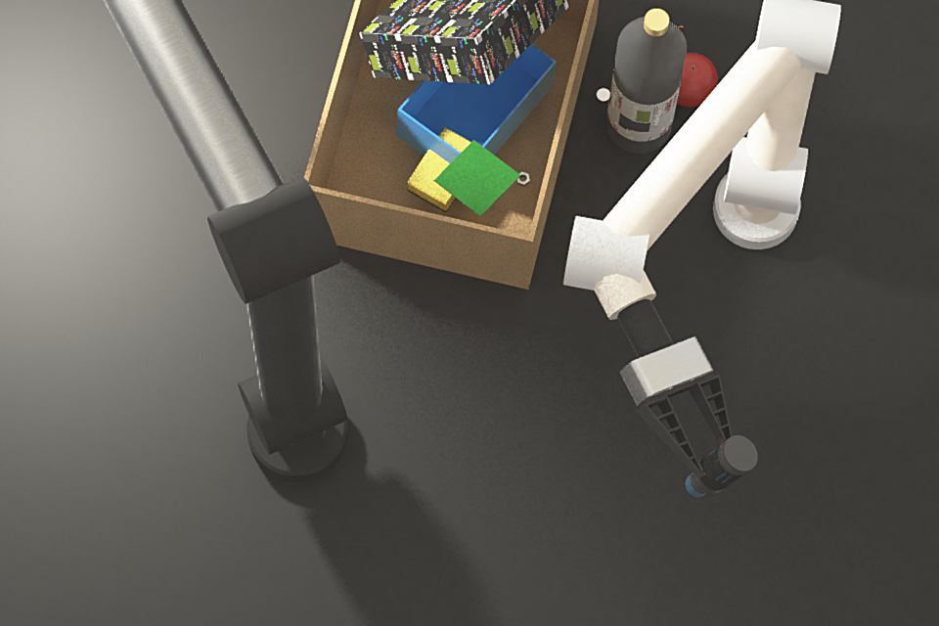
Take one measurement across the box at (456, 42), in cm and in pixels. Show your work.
Physical span ~ 21.8 cm
Edge pixels: (362, 42), (533, 42)
Span in the image = 533 - 362 = 171 px
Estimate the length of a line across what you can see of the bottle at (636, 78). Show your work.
Physical span ~ 8.7 cm
Edge pixels: (613, 74), (679, 87)
Span in the image = sqrt((679 - 613)**2 + (87 - 74)**2) = 67 px
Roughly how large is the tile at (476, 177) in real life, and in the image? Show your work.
Physical span ~ 7.8 cm
Edge pixels: (456, 158), (498, 198)
Span in the image = sqrt((498 - 456)**2 + (198 - 158)**2) = 58 px
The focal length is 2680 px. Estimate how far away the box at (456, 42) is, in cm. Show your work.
Depth = focal length * physical span / span in the image = 2680 * 21.8 / 171 = 341.7 cm
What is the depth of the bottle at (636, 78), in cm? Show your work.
Depth = focal length * physical span / span in the image = 2680 * 8.7 / 67 = 348.0 cm
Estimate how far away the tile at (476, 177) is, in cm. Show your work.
Depth = focal length * physical span / span in the image = 2680 * 7.8 / 58 = 360.4 cm
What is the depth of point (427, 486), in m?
3.413
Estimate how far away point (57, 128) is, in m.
3.579
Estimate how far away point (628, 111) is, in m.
3.467
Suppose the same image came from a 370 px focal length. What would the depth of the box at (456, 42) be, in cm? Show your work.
Depth = focal length * physical span / span in the image = 370 * 21.8 / 171 = 47.2 cm
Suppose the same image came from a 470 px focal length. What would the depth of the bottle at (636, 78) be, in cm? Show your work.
Depth = focal length * physical span / span in the image = 470 * 8.7 / 67 = 61.0 cm
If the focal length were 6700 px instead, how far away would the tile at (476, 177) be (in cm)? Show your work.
Depth = focal length * physical span / span in the image = 6700 * 7.8 / 58 = 901.0 cm
